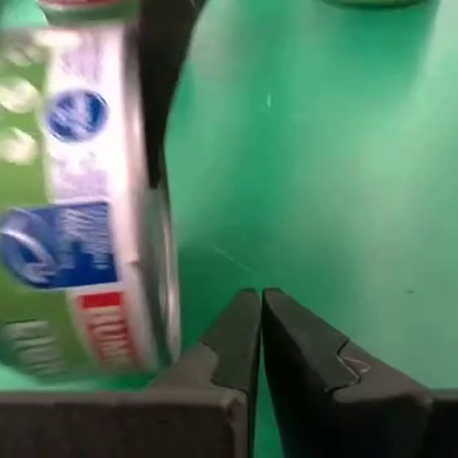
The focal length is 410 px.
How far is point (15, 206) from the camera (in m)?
0.063
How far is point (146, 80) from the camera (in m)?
0.077
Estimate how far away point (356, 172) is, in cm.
16.4
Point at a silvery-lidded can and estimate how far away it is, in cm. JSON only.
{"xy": [54, 216], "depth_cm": 6.4}
